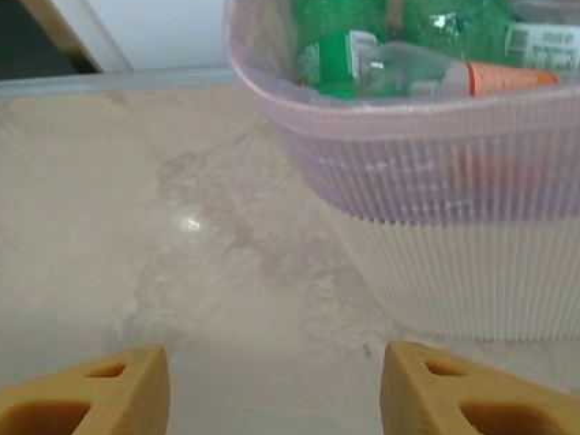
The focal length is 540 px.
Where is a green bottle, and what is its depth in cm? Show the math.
Position in the image: (337, 0)
Endpoints: (296, 25), (385, 25)
Size in pixels = 385 - 296 = 89 px
Physical size: about 5.5 cm
Depth = focal length * physical size / size in pixels = 540 * 5.5 / 89 = 33.4 cm
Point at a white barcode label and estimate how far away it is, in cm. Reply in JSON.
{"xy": [553, 48], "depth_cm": 29.1}
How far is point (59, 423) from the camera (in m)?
0.073
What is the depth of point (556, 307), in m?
0.361
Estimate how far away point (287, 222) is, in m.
0.561
